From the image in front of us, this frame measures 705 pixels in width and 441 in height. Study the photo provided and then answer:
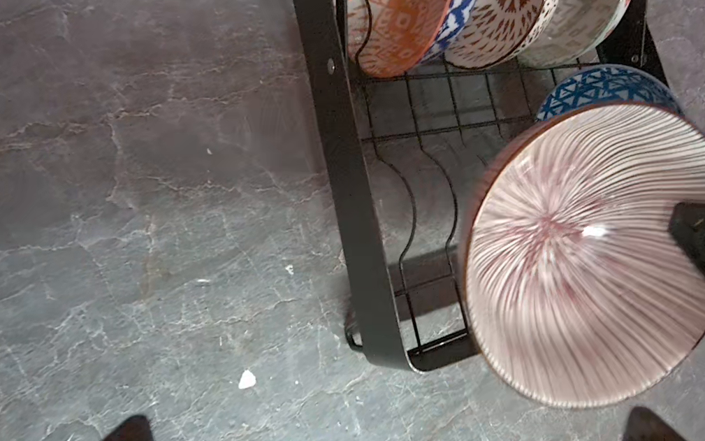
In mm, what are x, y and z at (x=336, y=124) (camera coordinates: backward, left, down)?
(-257, 8, -50)

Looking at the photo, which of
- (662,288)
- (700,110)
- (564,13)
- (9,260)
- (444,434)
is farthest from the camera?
(700,110)

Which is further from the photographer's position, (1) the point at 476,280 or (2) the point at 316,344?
(2) the point at 316,344

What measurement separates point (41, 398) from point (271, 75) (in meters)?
0.196

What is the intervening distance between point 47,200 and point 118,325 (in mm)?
68

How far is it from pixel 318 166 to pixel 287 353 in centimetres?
10.6

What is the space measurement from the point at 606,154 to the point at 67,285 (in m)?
0.258

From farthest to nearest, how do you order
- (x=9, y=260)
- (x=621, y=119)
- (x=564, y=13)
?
1. (x=564, y=13)
2. (x=9, y=260)
3. (x=621, y=119)

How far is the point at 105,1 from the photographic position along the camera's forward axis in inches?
10.66

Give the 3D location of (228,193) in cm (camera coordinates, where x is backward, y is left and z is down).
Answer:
(-28.2, 7.1, -1.6)

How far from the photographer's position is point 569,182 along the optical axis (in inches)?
8.09

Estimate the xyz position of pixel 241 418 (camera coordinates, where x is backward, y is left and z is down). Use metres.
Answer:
(-0.268, 0.058, 0.096)

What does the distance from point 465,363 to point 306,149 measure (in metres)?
0.171

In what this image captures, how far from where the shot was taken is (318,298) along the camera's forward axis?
293 millimetres

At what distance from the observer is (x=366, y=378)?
29.7cm

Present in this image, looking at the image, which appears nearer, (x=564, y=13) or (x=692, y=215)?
(x=692, y=215)

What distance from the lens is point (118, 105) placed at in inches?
10.48

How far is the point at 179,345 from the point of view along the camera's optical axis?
0.262 meters

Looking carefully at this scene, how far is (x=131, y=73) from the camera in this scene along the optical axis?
0.271 metres

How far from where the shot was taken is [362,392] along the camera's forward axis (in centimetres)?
29.5

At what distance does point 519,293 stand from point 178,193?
0.187 meters

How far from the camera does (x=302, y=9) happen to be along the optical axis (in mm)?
275

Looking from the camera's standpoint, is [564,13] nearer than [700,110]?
Yes
